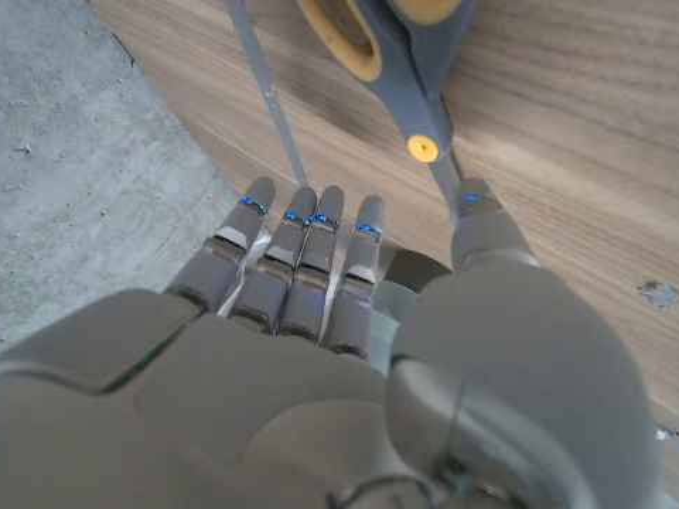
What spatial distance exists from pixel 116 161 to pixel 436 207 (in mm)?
419

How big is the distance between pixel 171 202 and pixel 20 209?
188mm

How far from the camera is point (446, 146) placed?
0.507 feet

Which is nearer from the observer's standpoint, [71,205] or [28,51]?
[28,51]

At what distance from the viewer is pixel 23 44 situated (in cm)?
30.3

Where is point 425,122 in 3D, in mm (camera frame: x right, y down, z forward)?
(40, -57, 147)

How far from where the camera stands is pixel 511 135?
0.460 ft

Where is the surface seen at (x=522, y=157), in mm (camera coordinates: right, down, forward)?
(86, -42, 146)

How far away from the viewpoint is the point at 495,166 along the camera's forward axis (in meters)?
0.16

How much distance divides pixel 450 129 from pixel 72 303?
0.57 m

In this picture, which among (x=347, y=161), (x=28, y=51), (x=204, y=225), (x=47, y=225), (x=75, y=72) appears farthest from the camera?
(x=204, y=225)

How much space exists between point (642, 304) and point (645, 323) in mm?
22

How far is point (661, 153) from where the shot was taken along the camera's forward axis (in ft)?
0.35

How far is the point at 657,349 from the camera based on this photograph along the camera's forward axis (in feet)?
0.65

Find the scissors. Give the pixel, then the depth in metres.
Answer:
(391,64), 0.133 metres

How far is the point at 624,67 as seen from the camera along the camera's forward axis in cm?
9.6

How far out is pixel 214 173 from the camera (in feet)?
1.89

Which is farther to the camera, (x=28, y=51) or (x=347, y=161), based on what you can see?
(x=28, y=51)
